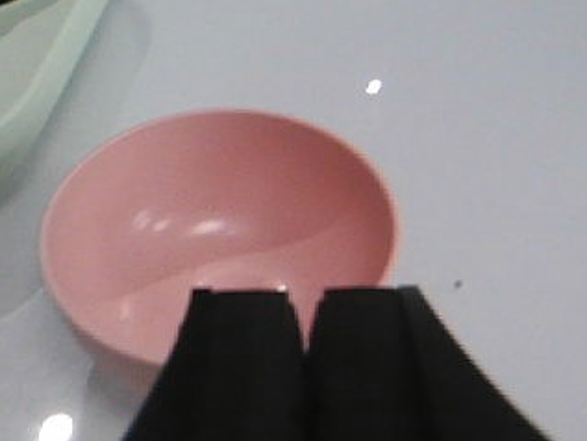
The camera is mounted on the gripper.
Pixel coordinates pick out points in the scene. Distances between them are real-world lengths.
distance between the spot at pixel <19, 32> and the spot at pixel <563, 186>:
27.7 cm
the spot at pixel <17, 206> distance to camera:
43.2 cm
the spot at pixel <341, 440> depth (from camera):
9.0 cm
distance between the spot at pixel <341, 440> and the spot at pixel <143, 390>:
24.9 cm
relative depth the spot at pixel <563, 186> wrt the spot at pixel <165, 278>:
6.6 cm
the spot at pixel <143, 390> depth (from camera):
32.9 cm
the spot at pixel <19, 32> range from camera:
43.2 cm
depth reading for the spot at pixel <2, 36>:
42.9 cm
